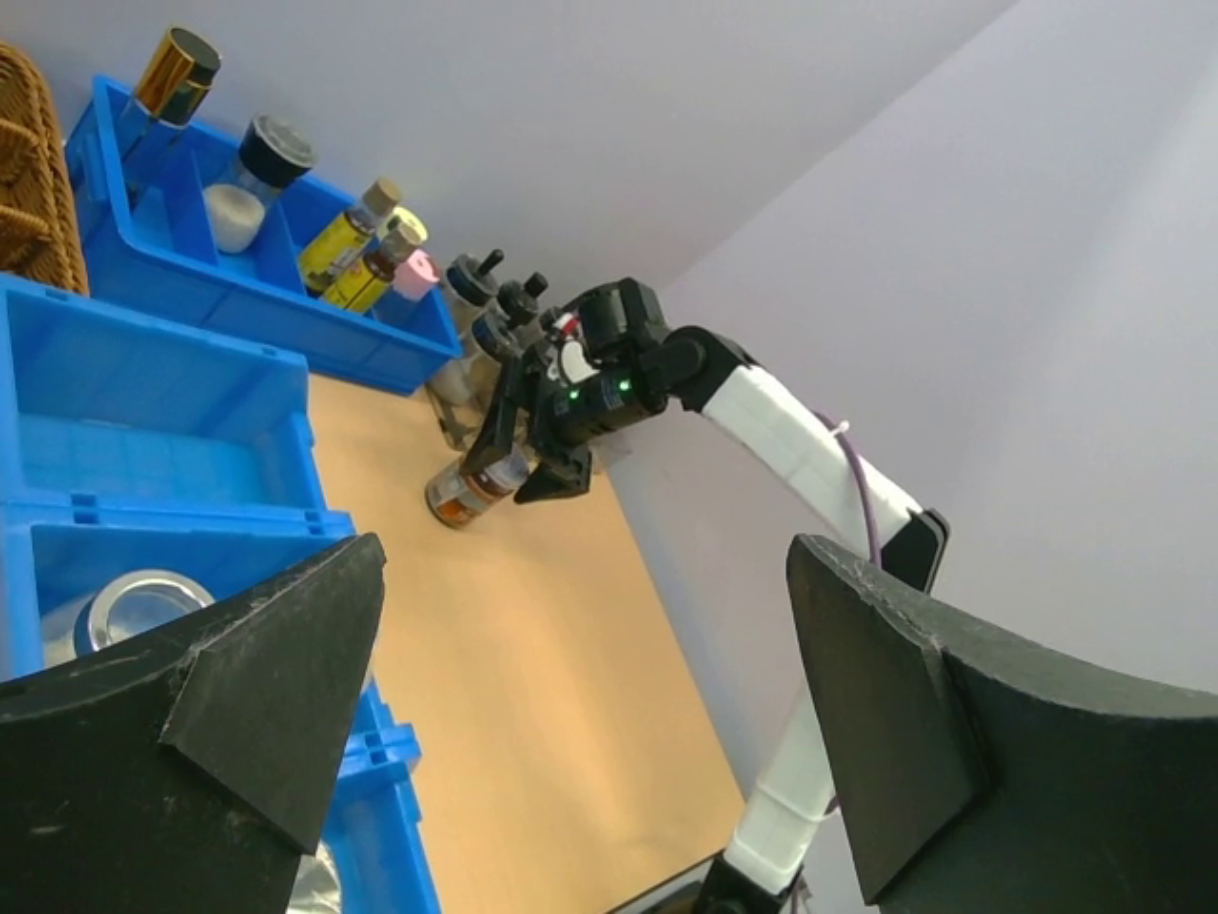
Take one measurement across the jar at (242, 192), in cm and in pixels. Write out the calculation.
True size ≈ 12.3 cm
Edges: (212, 230), (293, 129)
Apparent size = √((293 - 212)² + (230 - 129)²) = 129 px
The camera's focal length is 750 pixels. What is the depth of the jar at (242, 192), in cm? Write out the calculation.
Distance from the camera = focal length × true size / apparent size = 750 × 12.3 / 129 = 71.5 cm
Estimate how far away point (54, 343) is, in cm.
45.5
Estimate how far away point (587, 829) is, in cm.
68.3
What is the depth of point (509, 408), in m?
0.70
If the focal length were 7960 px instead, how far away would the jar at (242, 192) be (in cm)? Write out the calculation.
Distance from the camera = focal length × true size / apparent size = 7960 × 12.3 / 129 = 759.0 cm
